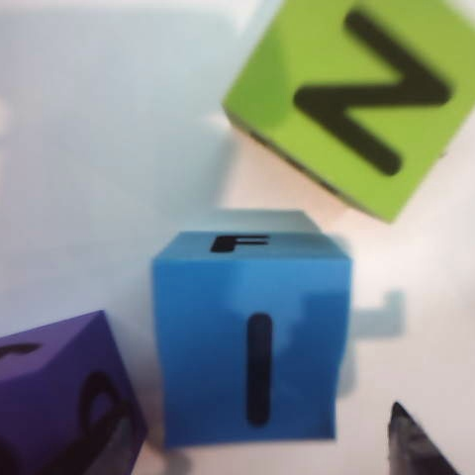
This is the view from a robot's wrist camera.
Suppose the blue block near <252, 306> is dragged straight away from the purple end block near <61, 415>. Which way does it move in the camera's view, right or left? Right.
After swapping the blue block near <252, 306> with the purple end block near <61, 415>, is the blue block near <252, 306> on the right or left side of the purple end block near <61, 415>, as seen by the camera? Left.
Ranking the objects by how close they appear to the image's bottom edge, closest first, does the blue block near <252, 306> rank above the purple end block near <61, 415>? No.
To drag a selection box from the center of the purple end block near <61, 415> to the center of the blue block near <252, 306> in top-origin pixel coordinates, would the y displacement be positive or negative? Negative.
